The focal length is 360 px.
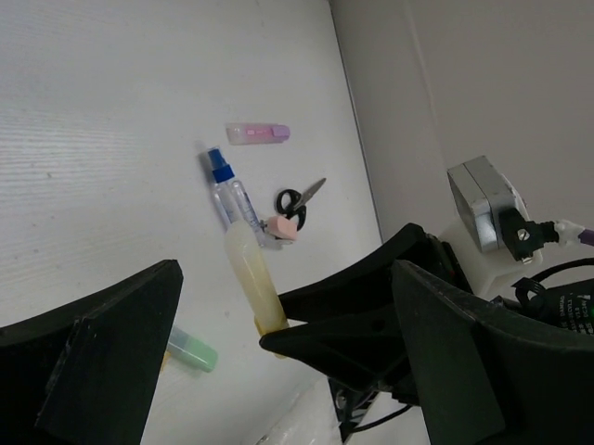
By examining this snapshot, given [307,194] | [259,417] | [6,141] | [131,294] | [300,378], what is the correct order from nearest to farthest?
[131,294]
[6,141]
[259,417]
[300,378]
[307,194]

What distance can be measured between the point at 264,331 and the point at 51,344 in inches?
7.00

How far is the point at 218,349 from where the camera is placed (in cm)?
40.3

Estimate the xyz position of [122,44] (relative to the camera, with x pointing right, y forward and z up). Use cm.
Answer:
(-17.6, 35.8, 18.2)

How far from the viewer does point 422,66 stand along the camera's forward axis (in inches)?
30.27

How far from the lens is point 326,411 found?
545 millimetres

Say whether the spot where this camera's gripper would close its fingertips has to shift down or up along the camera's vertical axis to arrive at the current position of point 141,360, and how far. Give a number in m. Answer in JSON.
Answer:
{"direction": "down", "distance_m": 0.025}

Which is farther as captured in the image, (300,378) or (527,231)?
(300,378)

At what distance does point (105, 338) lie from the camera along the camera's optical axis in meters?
0.091

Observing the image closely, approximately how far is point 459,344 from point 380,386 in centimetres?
18.0

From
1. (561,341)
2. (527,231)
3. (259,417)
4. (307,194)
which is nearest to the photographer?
(561,341)

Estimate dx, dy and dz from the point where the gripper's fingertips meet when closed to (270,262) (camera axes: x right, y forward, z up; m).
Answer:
(-0.034, 0.345, -0.032)

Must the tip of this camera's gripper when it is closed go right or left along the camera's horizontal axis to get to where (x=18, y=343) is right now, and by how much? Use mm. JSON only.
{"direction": "left", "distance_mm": 46}

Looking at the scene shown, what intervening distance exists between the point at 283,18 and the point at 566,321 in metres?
0.601

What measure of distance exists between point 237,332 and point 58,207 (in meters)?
0.230

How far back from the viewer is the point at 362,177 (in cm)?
77.1

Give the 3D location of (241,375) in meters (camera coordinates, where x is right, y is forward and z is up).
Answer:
(-0.068, 0.425, -0.174)

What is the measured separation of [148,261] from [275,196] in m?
0.220

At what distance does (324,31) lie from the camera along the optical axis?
0.724m

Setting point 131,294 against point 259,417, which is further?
point 259,417

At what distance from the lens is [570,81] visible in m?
0.638

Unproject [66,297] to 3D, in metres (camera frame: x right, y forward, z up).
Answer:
(-0.187, 0.287, -0.056)

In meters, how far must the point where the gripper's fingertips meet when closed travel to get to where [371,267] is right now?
0.108

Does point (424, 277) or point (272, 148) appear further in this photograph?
point (272, 148)

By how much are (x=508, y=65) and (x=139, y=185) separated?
0.698 metres

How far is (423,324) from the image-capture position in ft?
0.358

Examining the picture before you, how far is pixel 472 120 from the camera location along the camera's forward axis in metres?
0.736
